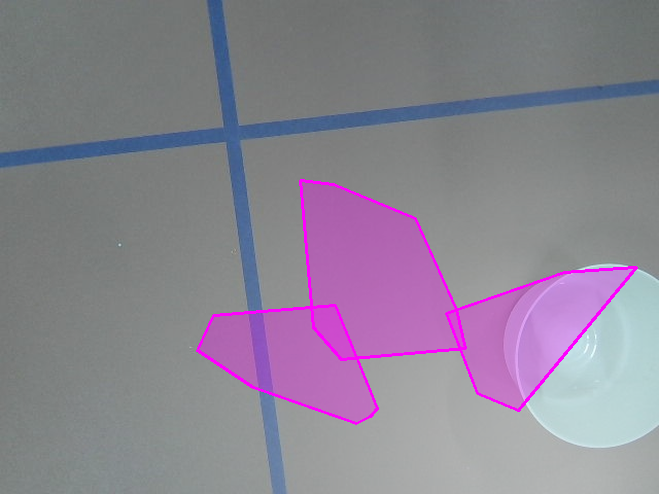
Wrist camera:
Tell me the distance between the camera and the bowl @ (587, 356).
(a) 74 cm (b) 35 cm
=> b
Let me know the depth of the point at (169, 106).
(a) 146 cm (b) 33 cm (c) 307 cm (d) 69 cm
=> b
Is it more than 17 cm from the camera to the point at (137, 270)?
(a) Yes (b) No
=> a
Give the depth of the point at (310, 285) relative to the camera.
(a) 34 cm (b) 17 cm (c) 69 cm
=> a
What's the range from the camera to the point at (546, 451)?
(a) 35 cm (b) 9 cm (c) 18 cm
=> a
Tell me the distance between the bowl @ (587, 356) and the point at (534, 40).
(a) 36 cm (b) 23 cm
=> b
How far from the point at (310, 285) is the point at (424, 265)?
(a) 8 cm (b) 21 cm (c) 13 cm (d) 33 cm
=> a
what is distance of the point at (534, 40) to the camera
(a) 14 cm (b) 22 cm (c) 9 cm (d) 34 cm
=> d
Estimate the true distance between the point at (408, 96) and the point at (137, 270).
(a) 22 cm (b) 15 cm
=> a
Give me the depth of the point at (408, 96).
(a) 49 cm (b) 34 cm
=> b
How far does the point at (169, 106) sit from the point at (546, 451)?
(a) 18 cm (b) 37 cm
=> b
